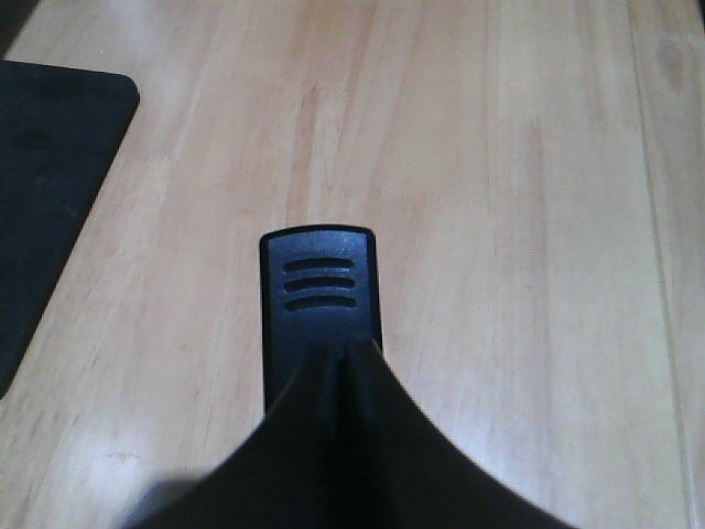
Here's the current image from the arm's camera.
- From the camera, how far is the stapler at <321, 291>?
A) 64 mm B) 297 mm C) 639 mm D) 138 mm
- D
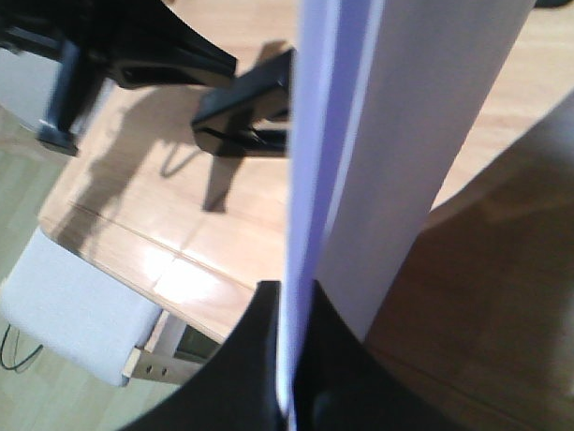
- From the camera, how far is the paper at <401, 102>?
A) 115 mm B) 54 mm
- A
